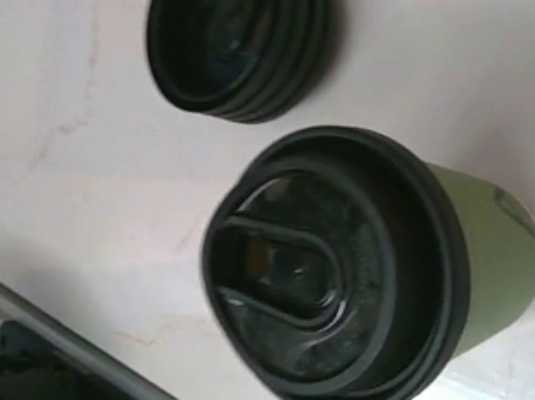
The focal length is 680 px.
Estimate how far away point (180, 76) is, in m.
0.339
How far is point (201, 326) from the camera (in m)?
0.400
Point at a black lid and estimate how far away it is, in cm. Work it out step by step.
Position in the image: (339, 285)
Endpoints: (245, 174), (441, 369)
Span in pixels = sqrt((441 - 245)^2 + (369 - 174)^2) = 276 px
Physical span: about 8.0 cm
Distance from the camera = focal length * physical span / span in pixels = 680 * 8.0 / 276 = 19.7 cm
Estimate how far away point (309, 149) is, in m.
0.205
